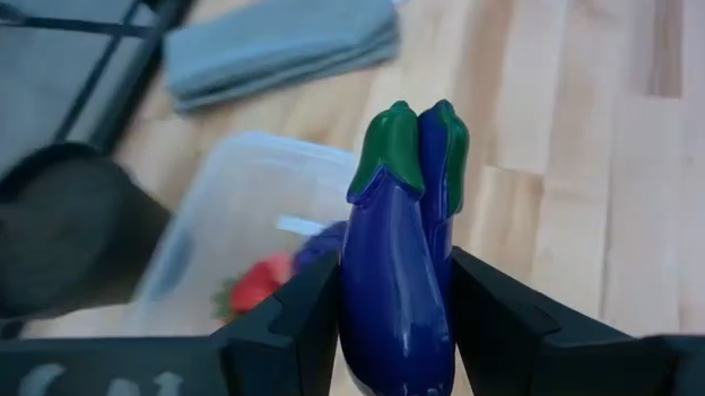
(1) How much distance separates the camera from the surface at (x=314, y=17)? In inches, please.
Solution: Estimated at 14.5 in.
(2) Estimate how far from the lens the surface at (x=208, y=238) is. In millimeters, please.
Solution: Roughly 321 mm.
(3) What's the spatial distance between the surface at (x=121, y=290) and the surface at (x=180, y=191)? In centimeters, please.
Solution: I get 11.4 cm.
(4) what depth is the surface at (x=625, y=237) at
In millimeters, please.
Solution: The surface at (x=625, y=237) sits about 247 mm away.
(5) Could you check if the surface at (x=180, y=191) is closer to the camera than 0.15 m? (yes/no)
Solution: no
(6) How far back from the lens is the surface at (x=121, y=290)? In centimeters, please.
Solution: Its depth is about 25.7 cm.
